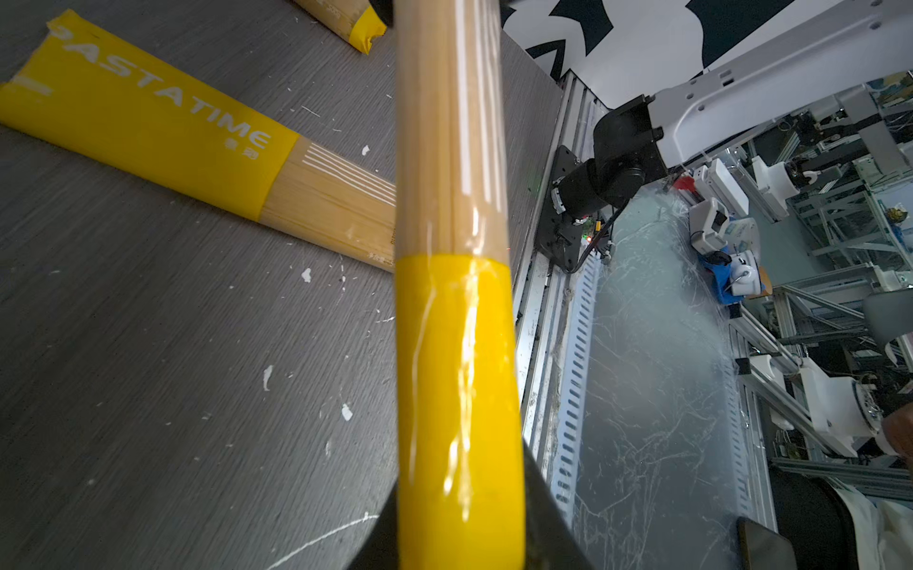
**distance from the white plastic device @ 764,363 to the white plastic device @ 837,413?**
22.9 cm

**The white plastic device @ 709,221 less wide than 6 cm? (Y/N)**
N

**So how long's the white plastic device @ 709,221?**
12.0 cm

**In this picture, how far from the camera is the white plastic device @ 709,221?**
65.7 cm

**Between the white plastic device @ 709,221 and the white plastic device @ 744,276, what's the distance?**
12.0 cm

